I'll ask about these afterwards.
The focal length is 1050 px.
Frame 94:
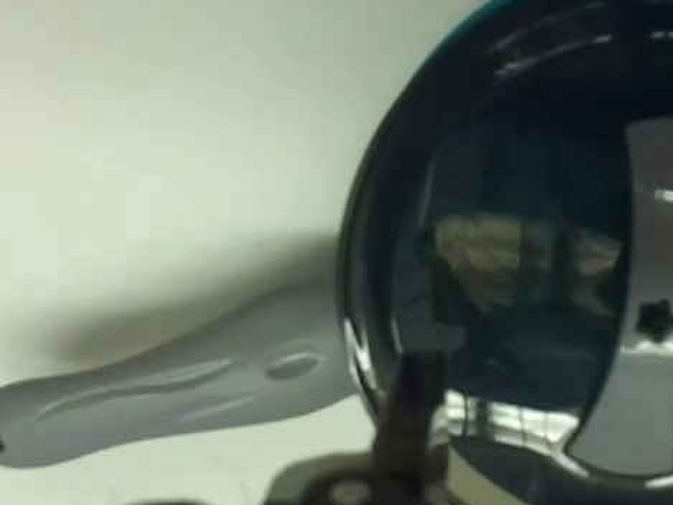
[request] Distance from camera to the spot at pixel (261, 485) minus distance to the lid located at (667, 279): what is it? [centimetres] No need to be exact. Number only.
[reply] 8
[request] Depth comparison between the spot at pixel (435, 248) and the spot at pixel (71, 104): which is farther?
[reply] spot at pixel (71, 104)
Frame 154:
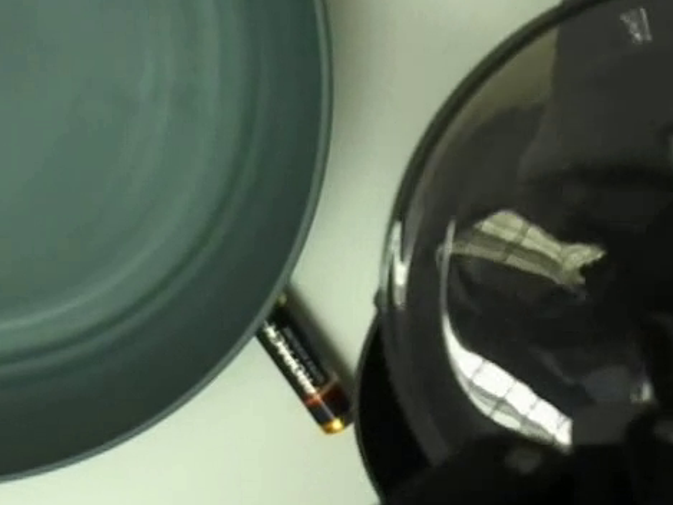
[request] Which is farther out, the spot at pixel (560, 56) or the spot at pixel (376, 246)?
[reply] spot at pixel (376, 246)
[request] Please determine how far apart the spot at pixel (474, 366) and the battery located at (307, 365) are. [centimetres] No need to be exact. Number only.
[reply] 14
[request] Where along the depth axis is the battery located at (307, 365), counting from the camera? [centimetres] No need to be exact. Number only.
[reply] 32
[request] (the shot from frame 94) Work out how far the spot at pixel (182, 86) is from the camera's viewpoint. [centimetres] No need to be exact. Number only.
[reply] 23
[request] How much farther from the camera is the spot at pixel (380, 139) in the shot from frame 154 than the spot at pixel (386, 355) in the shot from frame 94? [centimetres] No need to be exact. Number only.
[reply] 9
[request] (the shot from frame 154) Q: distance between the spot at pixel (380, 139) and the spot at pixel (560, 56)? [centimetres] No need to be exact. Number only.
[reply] 13
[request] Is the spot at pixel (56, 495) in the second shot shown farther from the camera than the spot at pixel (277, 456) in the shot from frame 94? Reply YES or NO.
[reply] YES.
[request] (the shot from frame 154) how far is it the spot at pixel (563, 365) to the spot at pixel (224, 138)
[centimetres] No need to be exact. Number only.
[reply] 15
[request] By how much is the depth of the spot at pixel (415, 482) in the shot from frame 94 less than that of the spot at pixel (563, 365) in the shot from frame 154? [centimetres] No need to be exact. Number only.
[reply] 5
